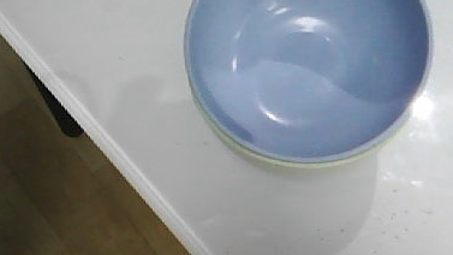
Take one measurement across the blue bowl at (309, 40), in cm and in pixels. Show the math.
Real size ≈ 13.3 cm
Edges: (185, 45), (429, 45)
Size in pixels = 429 - 185 = 244 px
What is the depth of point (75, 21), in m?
0.428
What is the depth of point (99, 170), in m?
1.256
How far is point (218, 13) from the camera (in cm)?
34.8
